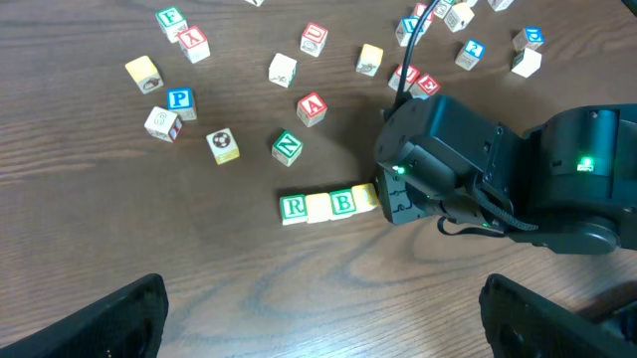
How far do I shift left or right to line up with the pale yellow-faced cube seen at (x=370, y=59)? Use mm.
=> 72 right
Quick check: fingertips to the pale yellow cube seen at (x=365, y=199), along the approach axis, how far? Use mm. Digits only.
=> 285
Is the gripper going to be short of the plain block seen at (x=222, y=142) even after moving 540 mm in the direction it points?
=> No
